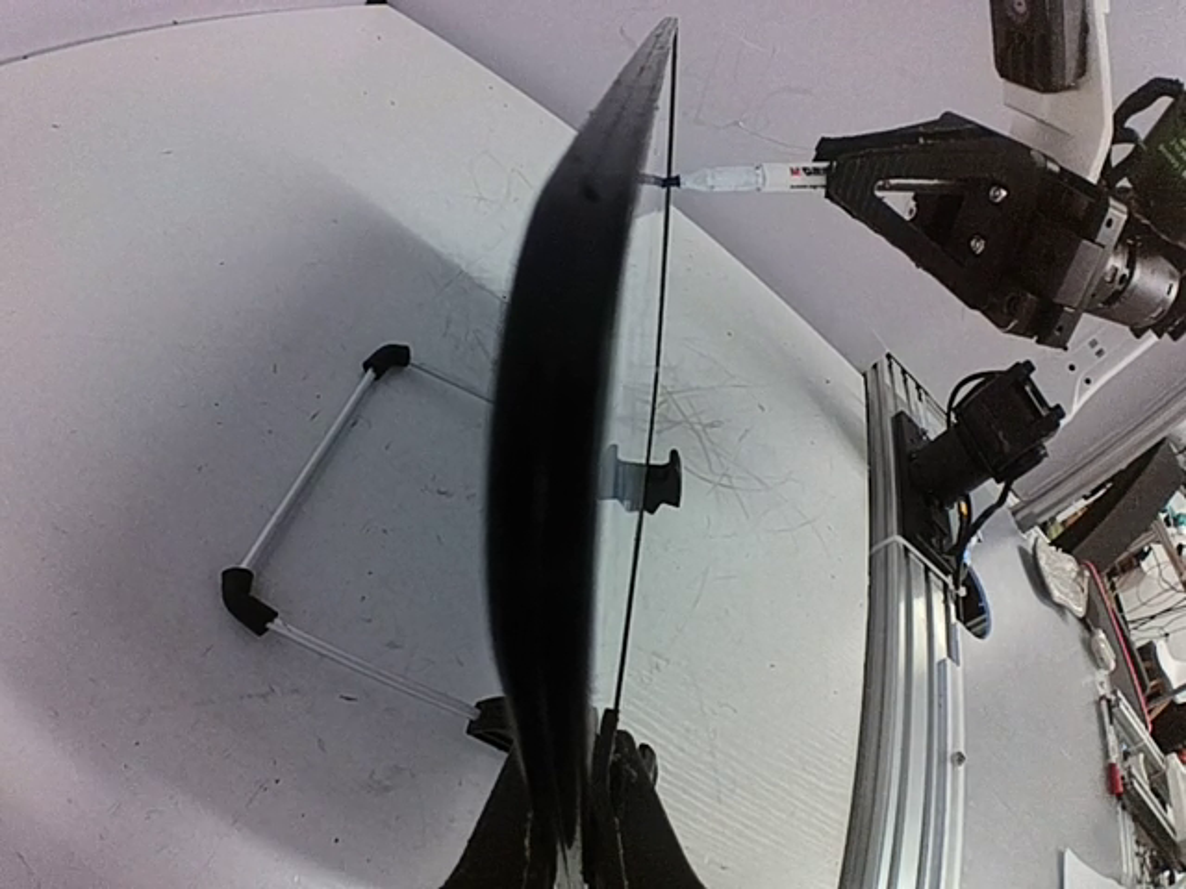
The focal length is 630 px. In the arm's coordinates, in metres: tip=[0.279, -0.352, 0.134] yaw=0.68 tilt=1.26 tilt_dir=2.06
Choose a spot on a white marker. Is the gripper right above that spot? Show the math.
White marker: pixel (760, 176)
Going straight down, the gripper lands at: (373, 824)
Error right in the picture ≈ 0.043 m
Error up in the picture ≈ 0.174 m
Picture right, in the arm's axes = (cos(yaw), sin(yaw)) = (cos(0.68), sin(0.68)) = (0.778, 0.629)
Picture up, in the arm's axes = (-sin(yaw), cos(yaw)) = (-0.629, 0.778)
Move = error right · picture right + error up · picture up = 0.043 · (0.778, 0.629) + 0.174 · (-0.629, 0.778) = (-0.076, 0.162) m
Target = tip + move = (0.279, -0.352) + (-0.076, 0.162) = (0.203, -0.190) m
Distance to move = √((-0.076)² + 0.162²) = 0.179 m
Lined up (within 0.02 m)? 0.179 ≥ 0.02, so no
